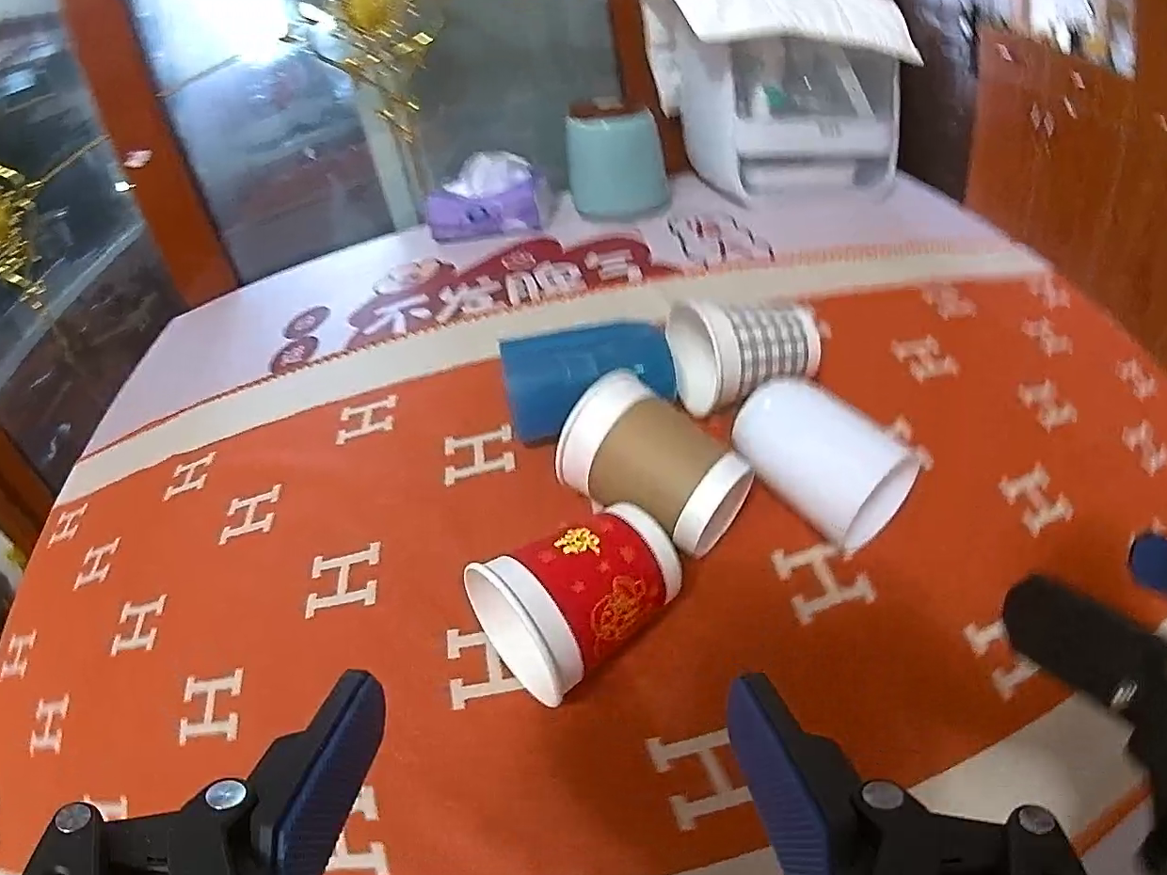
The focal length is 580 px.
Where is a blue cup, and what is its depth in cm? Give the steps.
Pixel: (550, 371)
Edges: (506, 394), (672, 364)
Apparent size = sqrt((672 - 506)^2 + (394 - 364)^2) = 169 px
True size: about 10.7 cm
Depth = focal length * true size / apparent size = 580 * 10.7 / 169 = 36.7 cm
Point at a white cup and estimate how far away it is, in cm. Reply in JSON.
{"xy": [810, 447], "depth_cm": 28.6}
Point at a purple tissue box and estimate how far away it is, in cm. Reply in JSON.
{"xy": [455, 218], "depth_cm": 63.4}
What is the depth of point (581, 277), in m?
0.55
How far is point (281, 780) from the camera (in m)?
0.08
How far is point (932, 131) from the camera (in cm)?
226.6
